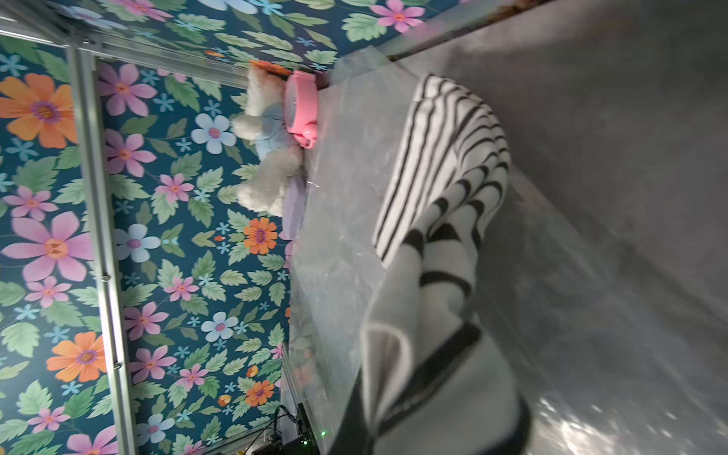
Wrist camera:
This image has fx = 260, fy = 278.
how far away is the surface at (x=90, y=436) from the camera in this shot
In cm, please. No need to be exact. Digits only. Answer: 64
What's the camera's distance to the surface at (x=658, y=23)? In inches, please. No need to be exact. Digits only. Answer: 5
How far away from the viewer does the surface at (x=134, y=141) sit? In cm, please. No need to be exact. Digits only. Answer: 55
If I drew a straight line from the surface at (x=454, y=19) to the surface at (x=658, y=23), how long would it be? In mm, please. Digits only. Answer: 145
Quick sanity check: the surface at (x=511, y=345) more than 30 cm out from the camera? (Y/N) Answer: N.
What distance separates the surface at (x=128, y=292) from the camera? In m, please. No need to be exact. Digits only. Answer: 0.62
